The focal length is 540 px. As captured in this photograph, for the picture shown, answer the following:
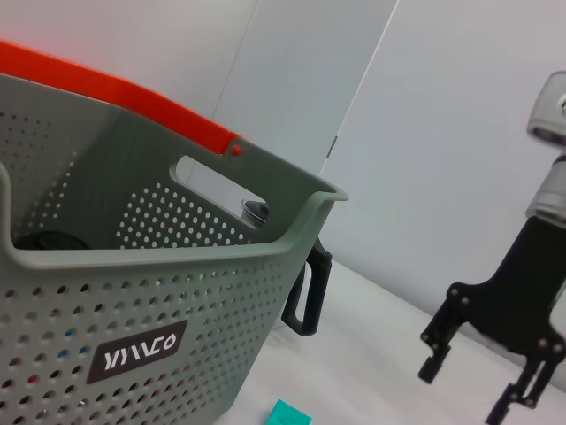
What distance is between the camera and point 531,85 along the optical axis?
0.840 meters

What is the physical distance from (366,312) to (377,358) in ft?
0.481

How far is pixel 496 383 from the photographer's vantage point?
74.0 centimetres

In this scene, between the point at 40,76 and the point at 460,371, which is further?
the point at 460,371

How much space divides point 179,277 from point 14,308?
0.079 meters

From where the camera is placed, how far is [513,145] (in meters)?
0.855

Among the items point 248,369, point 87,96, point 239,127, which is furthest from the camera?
point 239,127

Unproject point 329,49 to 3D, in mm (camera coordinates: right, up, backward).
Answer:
(77, 247, -803)

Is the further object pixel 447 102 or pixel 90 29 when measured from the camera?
pixel 447 102

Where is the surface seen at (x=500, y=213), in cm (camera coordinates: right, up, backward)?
(35.7, 0.3, -86.8)

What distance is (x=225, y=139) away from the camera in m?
0.466

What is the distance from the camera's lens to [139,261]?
0.220 metres

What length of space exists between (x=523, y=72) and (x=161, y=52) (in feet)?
1.932

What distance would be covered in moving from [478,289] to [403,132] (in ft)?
1.782

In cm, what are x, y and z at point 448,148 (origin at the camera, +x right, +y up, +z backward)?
(28.4, 11.2, -89.7)

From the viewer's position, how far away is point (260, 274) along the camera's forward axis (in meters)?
0.332

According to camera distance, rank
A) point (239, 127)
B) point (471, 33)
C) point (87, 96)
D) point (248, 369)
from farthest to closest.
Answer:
point (471, 33) → point (239, 127) → point (87, 96) → point (248, 369)

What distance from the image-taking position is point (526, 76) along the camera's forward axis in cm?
84.2

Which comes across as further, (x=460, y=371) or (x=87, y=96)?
(x=460, y=371)

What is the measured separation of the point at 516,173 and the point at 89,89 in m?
0.665

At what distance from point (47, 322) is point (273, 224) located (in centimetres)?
24.2

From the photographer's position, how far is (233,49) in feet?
2.035

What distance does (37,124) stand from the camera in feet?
1.436
